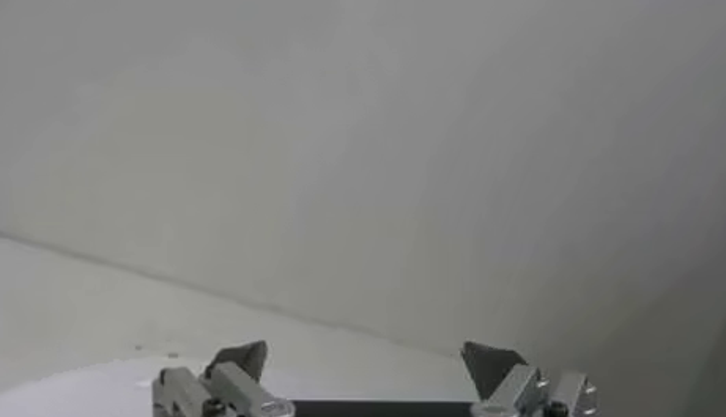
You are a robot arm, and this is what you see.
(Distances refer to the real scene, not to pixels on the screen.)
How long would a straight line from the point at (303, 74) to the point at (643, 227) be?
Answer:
about 36.9 cm
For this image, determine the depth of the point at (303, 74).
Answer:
about 51.5 cm
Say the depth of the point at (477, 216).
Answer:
about 52.7 cm
